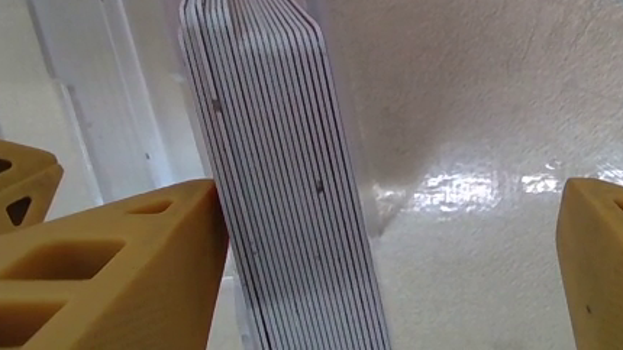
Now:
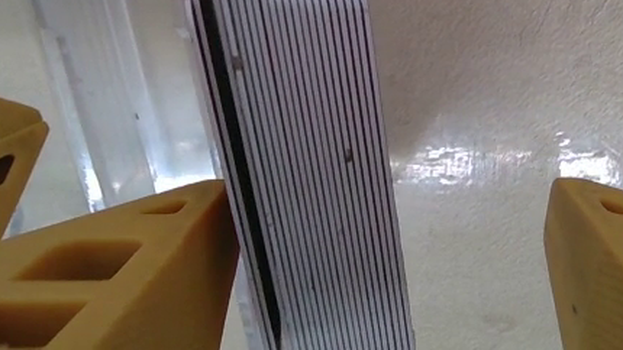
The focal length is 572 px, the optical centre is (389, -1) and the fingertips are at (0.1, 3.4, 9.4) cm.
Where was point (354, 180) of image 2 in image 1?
[326, 209]
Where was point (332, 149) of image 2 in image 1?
[304, 181]
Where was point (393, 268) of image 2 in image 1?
[366, 284]
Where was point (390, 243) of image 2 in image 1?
[362, 263]
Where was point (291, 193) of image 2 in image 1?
[271, 222]
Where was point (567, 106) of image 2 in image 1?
[557, 130]
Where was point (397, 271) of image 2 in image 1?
[370, 286]
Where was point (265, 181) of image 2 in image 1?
[247, 212]
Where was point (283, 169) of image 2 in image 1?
[262, 201]
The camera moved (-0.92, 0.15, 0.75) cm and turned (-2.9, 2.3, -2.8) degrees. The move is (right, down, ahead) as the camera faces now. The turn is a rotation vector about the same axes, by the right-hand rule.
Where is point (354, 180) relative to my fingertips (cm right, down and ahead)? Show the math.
Same point in image 1: (326, 209)
Lens distortion: small
Corrected for the turn = (326, 209) rotated by (2.9, -2.3, 2.8) degrees = (295, 174)
Disparity in x = 295 - 354 = -59 px
Pixels from centre = 295 - 389 = -94 px
Depth = (focal length · move right - pixels from centre · move ahead) / disparity = (572 · (-0.92) - (-94) · 0.75) / (-59) = (-526.24 - (-70.5)) / (-59) = -455.74 / (-59) = 7.7 cm
Right of the camera = (x - centre x) · depth / focal length = (354 - 389) · 7.7 / 572 = -0.5 cm
Down from the camera = (y - centre y) · depth / focal length = (180 - (-1)) · 7.7 / 572 = 2.4 cm
From the fingertips = (right, down, depth) - fingertips = (-0.5, 2.4, 7.7) - (0.1, 3.4, 9.4) = (-0.6, -1.0, -1.7) cm
Between the fingers? maybe
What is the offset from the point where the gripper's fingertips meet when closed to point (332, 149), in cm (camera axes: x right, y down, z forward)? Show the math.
Same point in image 1: (304, 181)
Lens distortion: small
Corrected for the turn = (304, 181) rotated by (2.9, -2.3, 2.8) degrees = (274, 146)
Disparity in x = 274 - 332 = -58 px
Pixels from centre = 274 - 389 = -115 px
Depth = (focal length · move right - pixels from centre · move ahead) / disparity = (572 · (-0.92) - (-115) · 0.75) / (-58) = (-526.24 - (-86.25)) / (-58) = -439.99 / (-58) = 7.6 cm
Right of the camera = (x - centre x) · depth / focal length = (332 - 389) · 7.6 / 572 = -0.8 cm
Down from the camera = (y - centre y) · depth / focal length = (149 - (-1)) · 7.6 / 572 = 2.0 cm
From the fingertips = (right, down, depth) - fingertips = (-0.8, 2.0, 7.6) - (0.1, 3.4, 9.4) = (-0.9, -1.4, -1.8) cm
Between the fingers? no
